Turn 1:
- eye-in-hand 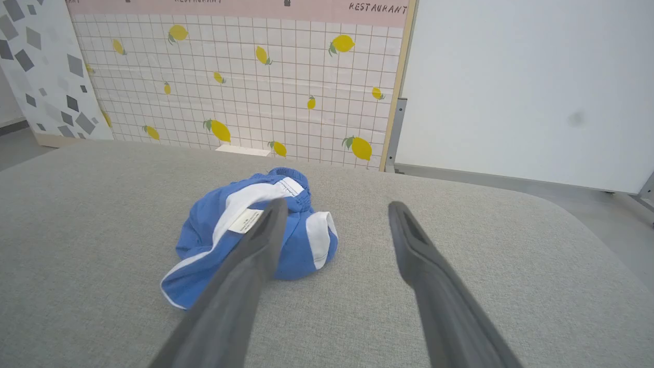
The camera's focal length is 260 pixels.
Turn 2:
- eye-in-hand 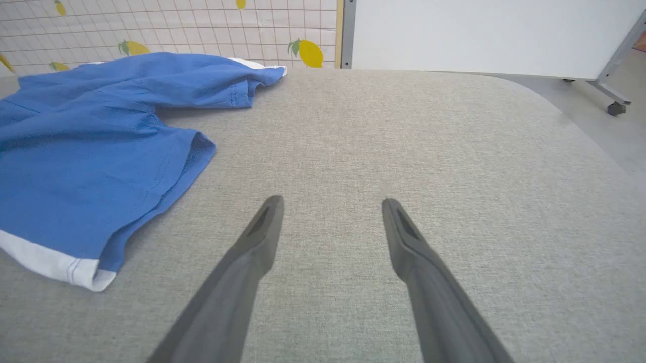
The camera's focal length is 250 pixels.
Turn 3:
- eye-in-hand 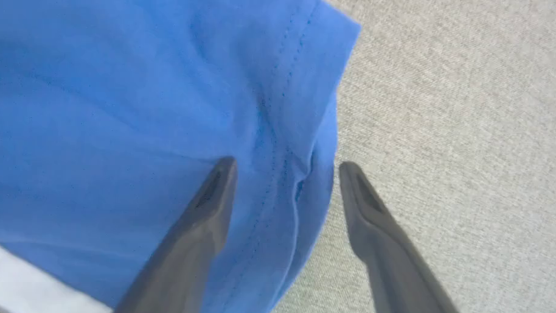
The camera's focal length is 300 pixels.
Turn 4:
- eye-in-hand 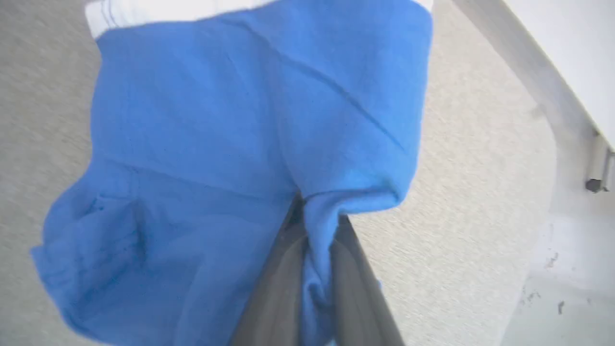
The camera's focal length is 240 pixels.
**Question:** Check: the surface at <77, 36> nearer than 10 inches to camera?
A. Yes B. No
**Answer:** A. Yes

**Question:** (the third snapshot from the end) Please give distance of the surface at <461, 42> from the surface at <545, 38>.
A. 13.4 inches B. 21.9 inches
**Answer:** A. 13.4 inches

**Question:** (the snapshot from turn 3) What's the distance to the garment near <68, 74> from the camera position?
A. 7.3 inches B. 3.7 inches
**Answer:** B. 3.7 inches

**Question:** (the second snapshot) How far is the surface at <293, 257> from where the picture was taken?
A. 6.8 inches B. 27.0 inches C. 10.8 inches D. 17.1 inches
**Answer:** A. 6.8 inches

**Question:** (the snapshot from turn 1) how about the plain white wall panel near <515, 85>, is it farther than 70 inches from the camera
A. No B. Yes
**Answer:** A. No

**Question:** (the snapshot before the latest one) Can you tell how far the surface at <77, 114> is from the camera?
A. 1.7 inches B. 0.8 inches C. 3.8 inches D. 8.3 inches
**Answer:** C. 3.8 inches

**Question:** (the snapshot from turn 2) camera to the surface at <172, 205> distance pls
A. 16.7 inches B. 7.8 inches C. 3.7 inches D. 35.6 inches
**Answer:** B. 7.8 inches

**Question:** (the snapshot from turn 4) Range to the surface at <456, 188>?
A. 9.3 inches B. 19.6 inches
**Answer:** A. 9.3 inches

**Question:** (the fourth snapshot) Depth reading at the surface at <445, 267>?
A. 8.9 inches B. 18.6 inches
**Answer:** A. 8.9 inches

